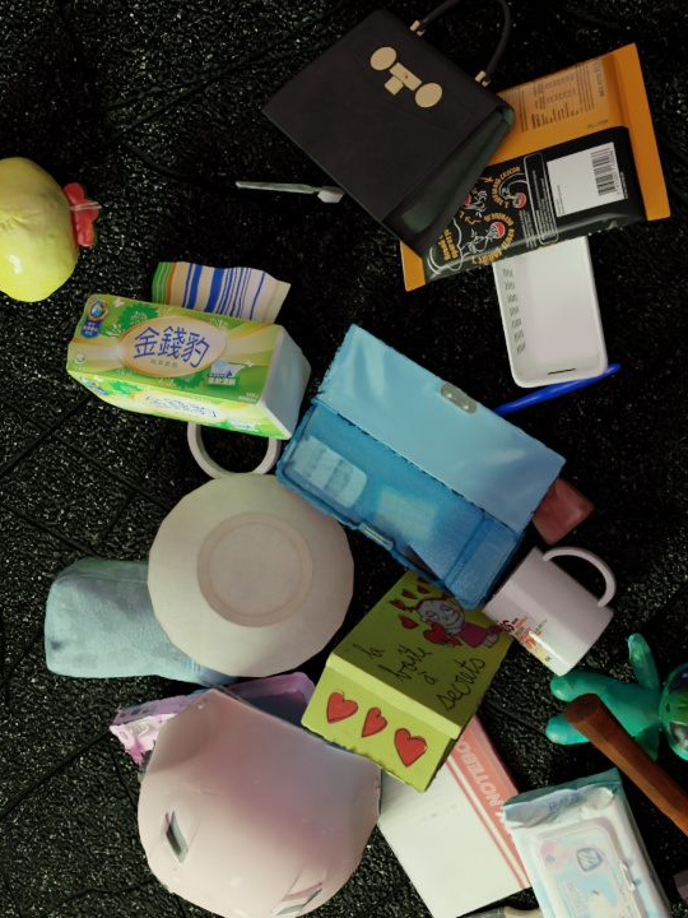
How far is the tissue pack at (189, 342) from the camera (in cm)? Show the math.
Edge pixels: (79, 319), (310, 370)
True size across the line of sight ≈ 21.4 cm
Size in pixels = √((310 − 79)² + (370 − 319)²) = 237 px
Focal length ≈ 1170 px
Depth = focal length × true size ÷ size in pixels = 1170 × 21.4 ÷ 237 = 105.6 cm
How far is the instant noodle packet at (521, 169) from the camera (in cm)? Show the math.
Edge pixels: (401, 247), (663, 173)
True size across the line of sight ≈ 22.3 cm
Size in pixels = √((663 − 401)² + (247 − 173)²) = 272 px
Depth = focal length × true size ÷ size in pixels = 1170 × 22.3 ÷ 272 = 95.9 cm
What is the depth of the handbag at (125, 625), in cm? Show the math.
Edge pixels: (48, 667), (236, 679)
True size across the line of sight ≈ 18.1 cm
Size in pixels = √((236 − 48)² + (679 − 667)²) = 188 px
Depth = focal length × true size ÷ size in pixels = 1170 × 18.1 ÷ 188 = 112.6 cm
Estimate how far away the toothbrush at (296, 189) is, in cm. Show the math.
Edge pixels: (234, 185), (344, 195)
True size across the line of sight ≈ 9.1 cm
Size in pixels = √((344 − 234)² + (195 − 185)²) = 110 px
Depth = focal length × true size ÷ size in pixels = 1170 × 9.1 ÷ 110 = 96.8 cm
